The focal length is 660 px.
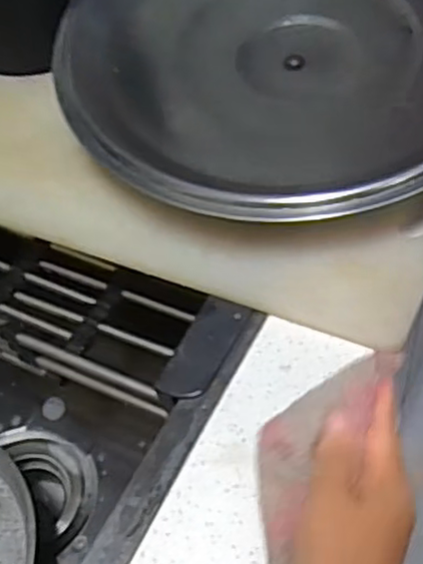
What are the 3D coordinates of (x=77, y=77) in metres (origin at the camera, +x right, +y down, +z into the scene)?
(-0.091, -0.139, 0.507)

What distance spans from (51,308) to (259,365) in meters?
0.236

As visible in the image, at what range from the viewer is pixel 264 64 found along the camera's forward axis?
1.765 ft

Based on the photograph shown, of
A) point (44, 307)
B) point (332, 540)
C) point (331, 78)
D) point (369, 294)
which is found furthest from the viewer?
point (44, 307)

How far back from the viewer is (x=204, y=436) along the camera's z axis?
393 mm

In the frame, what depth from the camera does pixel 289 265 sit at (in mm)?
458

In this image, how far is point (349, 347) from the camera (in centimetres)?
41.5

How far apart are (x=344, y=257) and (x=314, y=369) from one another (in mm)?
84

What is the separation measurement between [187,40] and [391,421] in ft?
1.102

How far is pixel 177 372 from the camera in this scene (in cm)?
42.4

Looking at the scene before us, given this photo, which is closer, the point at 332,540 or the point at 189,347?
the point at 332,540

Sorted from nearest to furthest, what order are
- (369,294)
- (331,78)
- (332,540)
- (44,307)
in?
(332,540) < (369,294) < (331,78) < (44,307)

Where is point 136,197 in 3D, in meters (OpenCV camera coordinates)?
(-0.052, -0.059, 0.507)

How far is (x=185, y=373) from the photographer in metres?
0.422

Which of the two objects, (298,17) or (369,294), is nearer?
(369,294)

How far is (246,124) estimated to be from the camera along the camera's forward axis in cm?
50.3

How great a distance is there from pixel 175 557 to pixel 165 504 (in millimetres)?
32

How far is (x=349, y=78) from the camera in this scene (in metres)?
0.521

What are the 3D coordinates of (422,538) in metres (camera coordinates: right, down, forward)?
(0.372, 0.452, 1.091)

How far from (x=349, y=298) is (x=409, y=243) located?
0.186 feet

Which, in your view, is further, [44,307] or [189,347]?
[44,307]

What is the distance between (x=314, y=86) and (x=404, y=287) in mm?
184

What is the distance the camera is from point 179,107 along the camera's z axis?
510 mm
